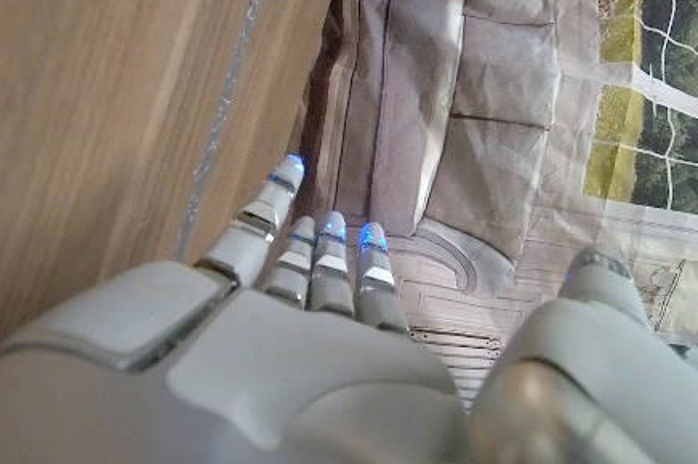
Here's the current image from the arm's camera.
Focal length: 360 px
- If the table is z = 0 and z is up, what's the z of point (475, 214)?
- 0.303m.
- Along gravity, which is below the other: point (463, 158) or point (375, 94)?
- Point (375, 94).
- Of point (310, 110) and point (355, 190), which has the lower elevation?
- Point (310, 110).
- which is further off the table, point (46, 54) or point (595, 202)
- Point (595, 202).
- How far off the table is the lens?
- 0.121m.
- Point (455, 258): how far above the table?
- 0.291m.
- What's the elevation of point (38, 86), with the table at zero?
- 0.000m.
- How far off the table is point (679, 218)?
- 0.572m.
